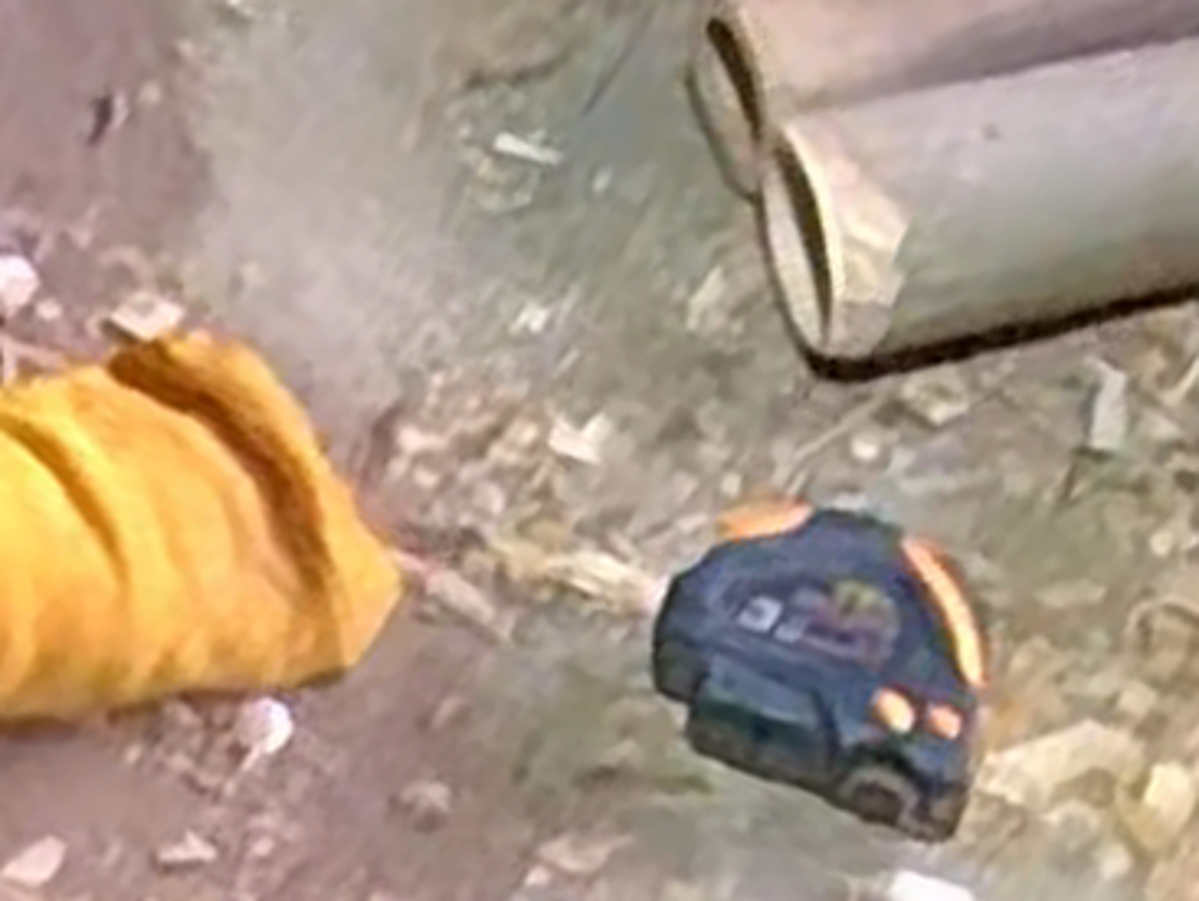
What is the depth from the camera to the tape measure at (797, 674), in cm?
55.8
